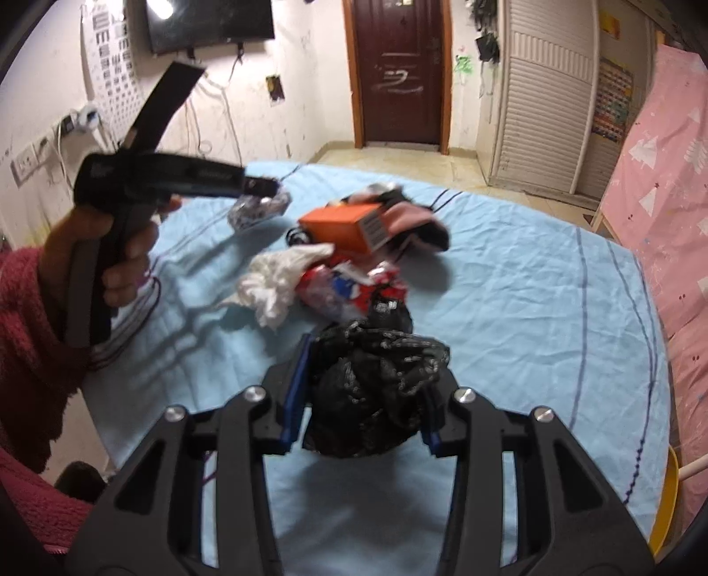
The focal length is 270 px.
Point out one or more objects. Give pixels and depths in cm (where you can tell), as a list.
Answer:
- crumpled black plastic bag (376,390): 9.0 cm
- red fuzzy sleeve (31,346)

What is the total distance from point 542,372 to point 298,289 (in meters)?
0.163

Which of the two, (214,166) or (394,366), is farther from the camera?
(214,166)

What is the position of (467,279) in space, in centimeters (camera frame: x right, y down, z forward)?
(8.2, 0.0, 19.4)

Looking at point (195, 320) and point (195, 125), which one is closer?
point (195, 320)

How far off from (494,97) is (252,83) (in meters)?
1.590

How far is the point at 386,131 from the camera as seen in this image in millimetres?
2333

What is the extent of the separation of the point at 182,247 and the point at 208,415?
0.807ft

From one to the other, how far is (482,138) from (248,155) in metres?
1.799

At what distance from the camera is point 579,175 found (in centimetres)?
147.9

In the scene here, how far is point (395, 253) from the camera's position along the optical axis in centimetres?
21.8

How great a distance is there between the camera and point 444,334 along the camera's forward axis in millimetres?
164

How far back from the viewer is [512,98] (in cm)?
129.4

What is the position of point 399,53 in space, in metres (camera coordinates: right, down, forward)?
(0.357, -1.974, 1.763)

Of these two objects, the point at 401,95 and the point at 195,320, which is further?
the point at 401,95

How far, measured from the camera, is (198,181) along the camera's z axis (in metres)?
0.142

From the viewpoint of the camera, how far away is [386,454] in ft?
0.381

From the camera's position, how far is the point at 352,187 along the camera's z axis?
0.302 metres
